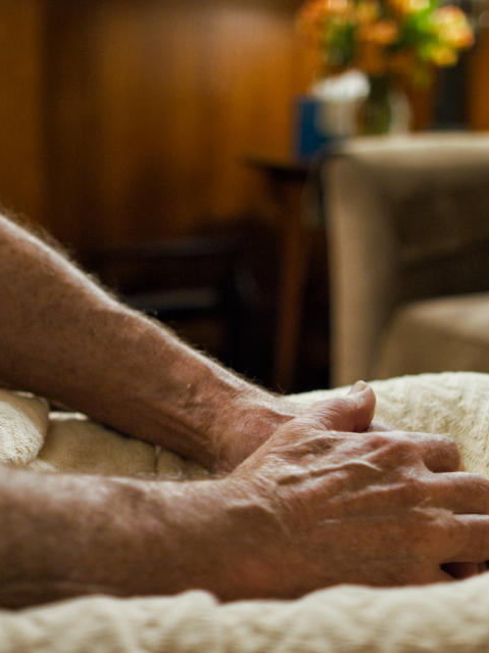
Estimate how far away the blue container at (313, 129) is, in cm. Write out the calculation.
Endpoints: (308, 95), (308, 162)
True size ~ 19.4 cm
Apparent size = 162 - 95 = 67 px
Focal length ~ 920 px
Distance from the camera = focal length * true size / apparent size = 920 * 19.4 / 67 = 266.4 cm
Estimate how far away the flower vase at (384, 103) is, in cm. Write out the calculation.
Endpoints: (384, 76), (384, 135)
True size ~ 16.4 cm
Apparent size = 135 - 76 = 59 px
Distance from the camera = focal length * true size / apparent size = 920 * 16.4 / 59 = 255.7 cm
